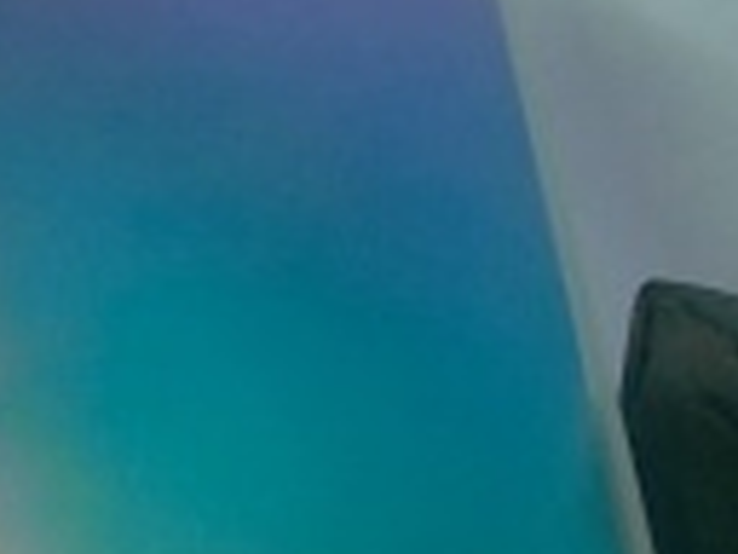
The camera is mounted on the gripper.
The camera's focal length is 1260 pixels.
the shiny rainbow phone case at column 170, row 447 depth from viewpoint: 9.3 cm
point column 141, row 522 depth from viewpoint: 9.0 cm
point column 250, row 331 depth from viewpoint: 10.0 cm
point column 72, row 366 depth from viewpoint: 9.5 cm
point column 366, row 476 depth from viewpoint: 9.6 cm
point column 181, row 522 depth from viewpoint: 9.1 cm
